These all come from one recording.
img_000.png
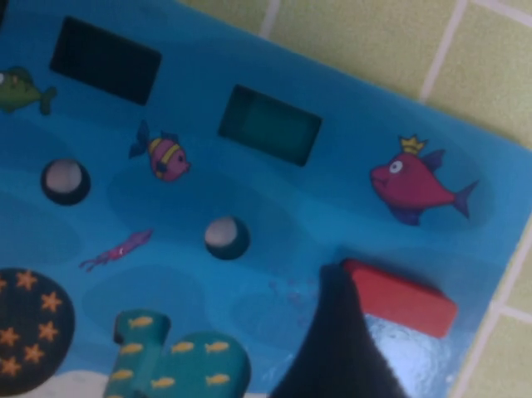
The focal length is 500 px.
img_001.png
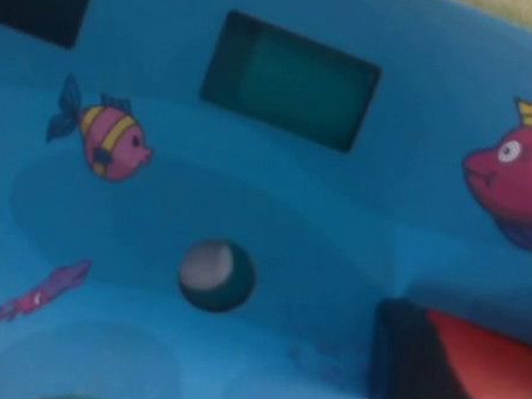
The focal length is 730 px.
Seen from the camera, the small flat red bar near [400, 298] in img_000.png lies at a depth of 14.9 cm.
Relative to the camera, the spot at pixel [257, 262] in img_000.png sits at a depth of 15.1 cm.
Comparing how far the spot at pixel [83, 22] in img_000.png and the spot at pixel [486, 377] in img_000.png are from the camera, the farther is the spot at pixel [486, 377] in img_000.png.
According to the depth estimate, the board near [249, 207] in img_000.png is 14.8 cm from the camera.
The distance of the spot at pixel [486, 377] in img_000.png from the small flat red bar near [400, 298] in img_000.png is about 4.6 cm.
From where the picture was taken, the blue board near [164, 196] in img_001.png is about 11.9 cm away.
